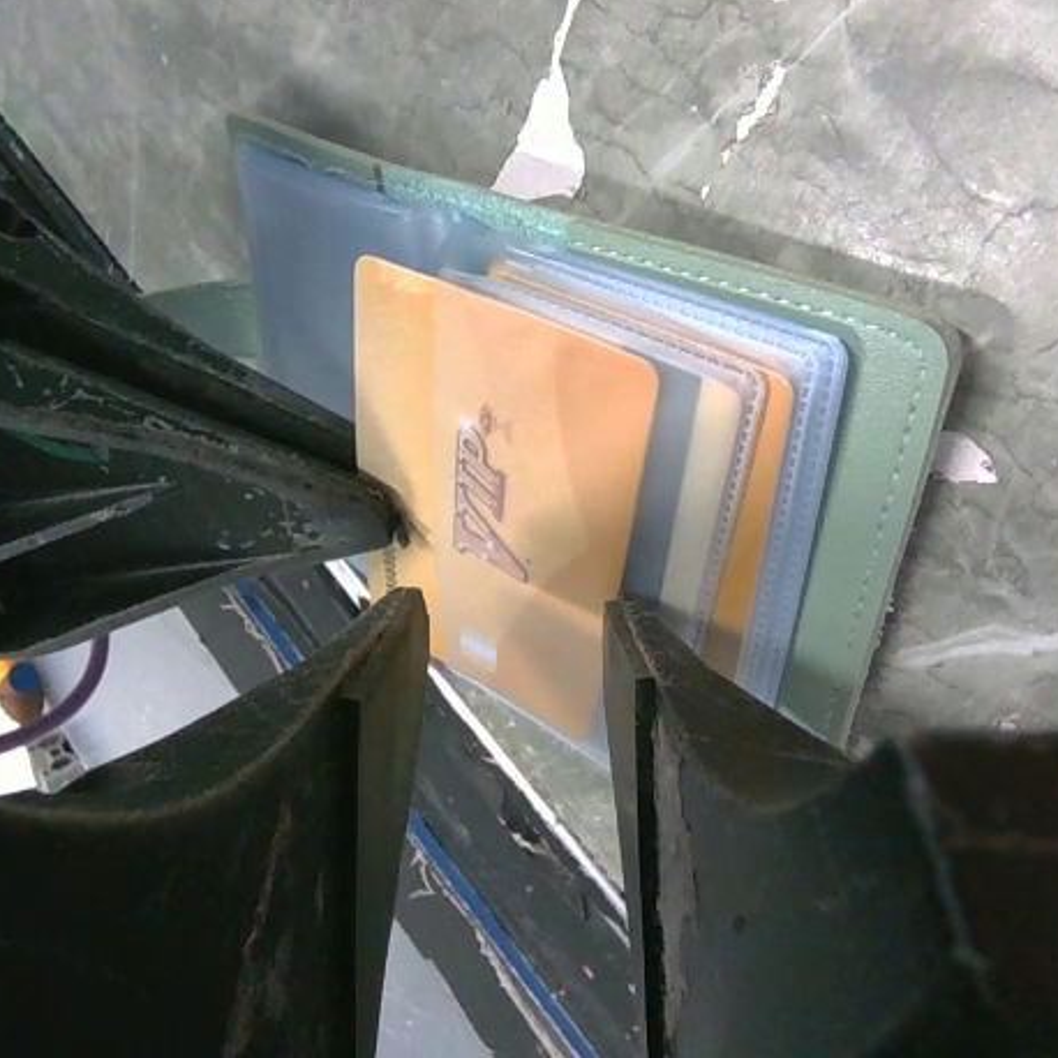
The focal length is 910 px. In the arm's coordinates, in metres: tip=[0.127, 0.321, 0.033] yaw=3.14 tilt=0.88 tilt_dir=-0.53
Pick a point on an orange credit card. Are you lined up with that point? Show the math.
Orange credit card: at (511, 481)
Where the gripper would land if it went straight down: (571, 578)
Error right in the image ≈ -0.011 m
Error up in the image ≈ 0.016 m
Image right, in the arm's axes = (cos(yaw), sin(yaw)) = (cos(3.14), sin(3.14)) = (-1.000, 0.002)
Image up, in the arm's axes = (-sin(yaw), cos(yaw)) = (-0.002, -1.000)
Move = error right × image right + error up × image up = -0.011 × (-1.000, 0.002) + 0.016 × (-0.002, -1.000) = (0.011, -0.016) m
Goal = tip + move = (0.127, 0.321) + (0.011, -0.016) = (0.138, 0.305) m
Distance to move = √(0.011² + (-0.016)²) = 0.019 m
Lined up (within 0.02 m)? 0.019 < 0.02, so yes
